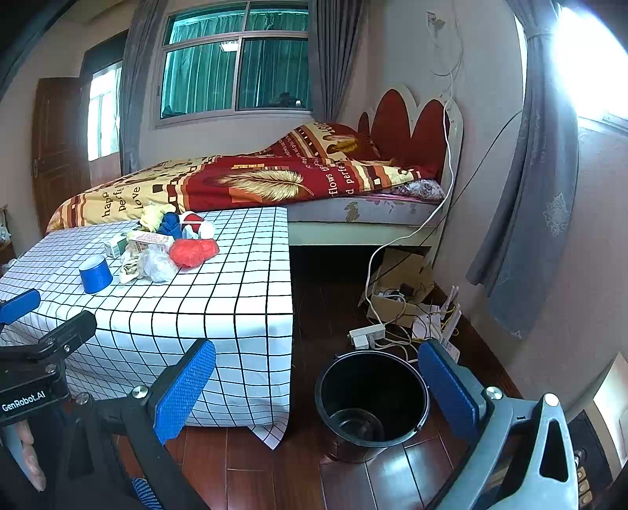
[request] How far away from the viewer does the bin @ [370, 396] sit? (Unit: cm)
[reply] Approx. 57.8 cm.
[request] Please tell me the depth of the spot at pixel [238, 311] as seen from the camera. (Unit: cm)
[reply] Approx. 32.8 cm.
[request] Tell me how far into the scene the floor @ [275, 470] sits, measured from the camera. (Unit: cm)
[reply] Approx. 44.3 cm.
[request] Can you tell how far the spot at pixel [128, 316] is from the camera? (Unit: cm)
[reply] Approx. 29.4 cm.
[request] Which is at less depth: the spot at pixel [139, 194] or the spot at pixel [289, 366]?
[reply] The spot at pixel [289, 366].
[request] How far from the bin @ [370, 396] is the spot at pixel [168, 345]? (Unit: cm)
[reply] Approx. 51.3 cm.
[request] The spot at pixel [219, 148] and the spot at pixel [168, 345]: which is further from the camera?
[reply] The spot at pixel [219, 148].
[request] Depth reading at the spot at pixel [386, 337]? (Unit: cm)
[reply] Approx. 87.9 cm.
